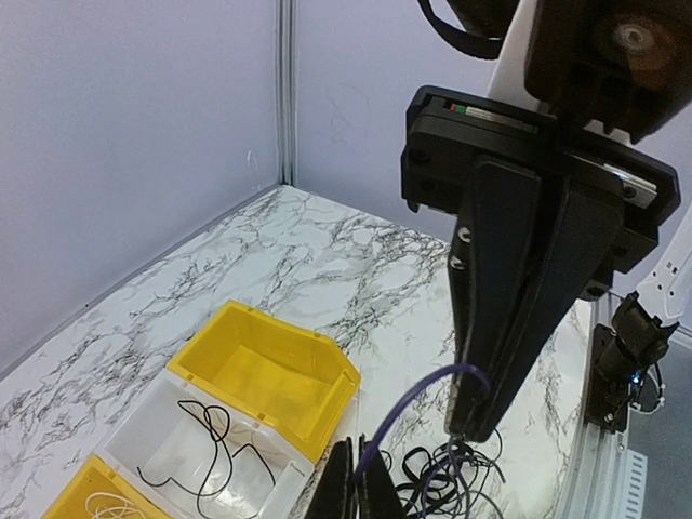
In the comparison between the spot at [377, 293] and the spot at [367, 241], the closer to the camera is the spot at [377, 293].
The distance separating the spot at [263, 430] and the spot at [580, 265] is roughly 296 millimeters.
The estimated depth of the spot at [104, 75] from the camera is 397 millimeters.
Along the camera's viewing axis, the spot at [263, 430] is 300 millimeters out.
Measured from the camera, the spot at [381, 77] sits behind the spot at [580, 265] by 540 millimeters.
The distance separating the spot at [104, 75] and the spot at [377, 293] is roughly 538 millimeters.
